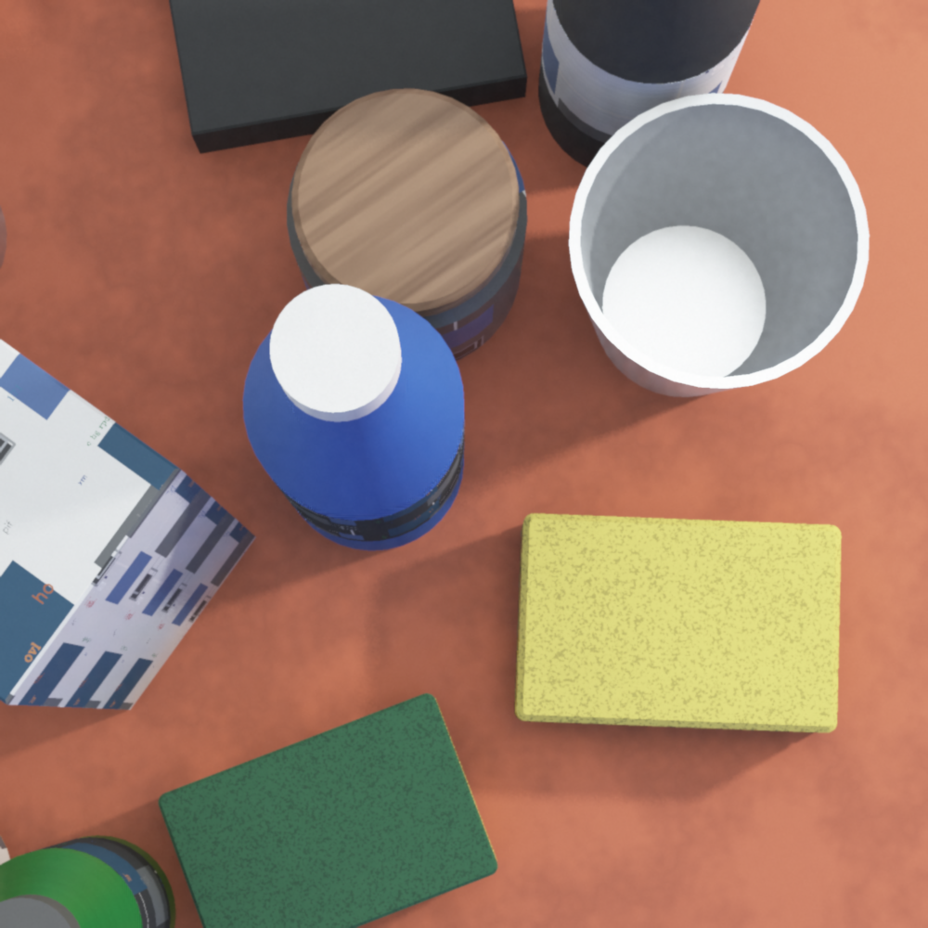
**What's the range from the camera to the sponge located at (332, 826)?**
0.724 metres

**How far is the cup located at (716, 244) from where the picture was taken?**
0.775 metres

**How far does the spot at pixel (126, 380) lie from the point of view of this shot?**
0.775 metres

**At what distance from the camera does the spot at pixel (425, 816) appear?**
0.724 metres

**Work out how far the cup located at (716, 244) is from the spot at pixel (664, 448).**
0.070 metres

